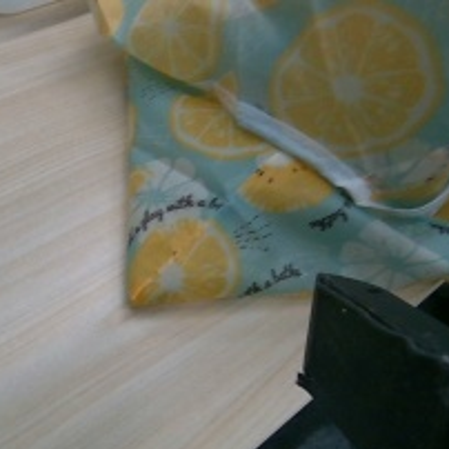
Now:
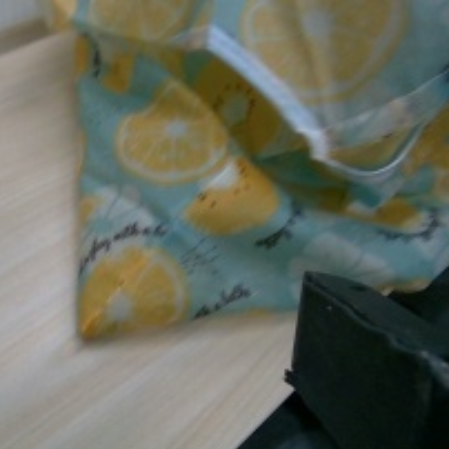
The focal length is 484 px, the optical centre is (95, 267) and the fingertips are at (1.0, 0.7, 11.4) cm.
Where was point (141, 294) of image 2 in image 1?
[193, 266]
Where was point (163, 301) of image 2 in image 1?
[215, 274]
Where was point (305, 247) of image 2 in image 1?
[360, 232]
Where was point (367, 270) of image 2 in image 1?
[422, 260]
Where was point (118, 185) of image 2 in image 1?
[171, 158]
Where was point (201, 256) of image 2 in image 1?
[254, 232]
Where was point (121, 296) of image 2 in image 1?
[173, 266]
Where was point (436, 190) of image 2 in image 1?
out of view
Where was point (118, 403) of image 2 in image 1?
[166, 372]
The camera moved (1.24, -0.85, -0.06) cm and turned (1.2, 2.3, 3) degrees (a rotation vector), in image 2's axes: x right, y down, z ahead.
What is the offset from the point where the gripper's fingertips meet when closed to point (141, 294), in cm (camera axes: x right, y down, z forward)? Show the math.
Same point in image 1: (193, 266)
Lens distortion: small
Without the rotation = (193, 266) rotated by (-1.2, -2.3, -3) degrees = (173, 272)
Shift in x = 173 - 141 = 32 px
Pixels from centre = 173 - 95 = 78 px
Depth = (focal length * move right - pixels from centre * move ahead) / shift = (484 * 1.24 - 78 * (-0.06)) / 32 = (600.16 - (-4.68)) / 32 = 604.84 / 32 = 18.9 cm
Right of the camera = (x - centre x) * depth / focal length = (141 - 95) * 18.9 / 484 = 1.8 cm
Down from the camera = (y - centre y) * depth / focal length = (294 - 267) * 18.9 / 484 = 1.1 cm
Offset = (right, down, depth) - fingertips = (1.8, 1.1, 18.9) - (1.0, 0.7, 11.4) = (0.8, 0.4, 7.5) cm
Between the fingers? no
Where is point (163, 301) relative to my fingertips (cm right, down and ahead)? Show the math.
Same point in image 1: (215, 274)
Lens distortion: small
Without the rotation = (215, 274) rotated by (-1.2, -2.3, -3) degrees = (195, 278)
Shift in x = 195 - 163 = 32 px
Pixels from centre = 195 - 95 = 100 px
Depth = (focal length * move right - pixels from centre * move ahead) / shift = (484 * 1.24 - 100 * (-0.06)) / 32 = (600.16 - (-6)) / 32 = 606.16 / 32 = 18.9 cm
Right of the camera = (x - centre x) * depth / focal length = (163 - 95) * 18.9 / 484 = 2.7 cm
Down from the camera = (y - centre y) * depth / focal length = (301 - 267) * 18.9 / 484 = 1.3 cm
Offset = (right, down, depth) - fingertips = (2.7, 1.3, 18.9) - (1.0, 0.7, 11.4) = (1.7, 0.6, 7.5) cm
Between the fingers? no
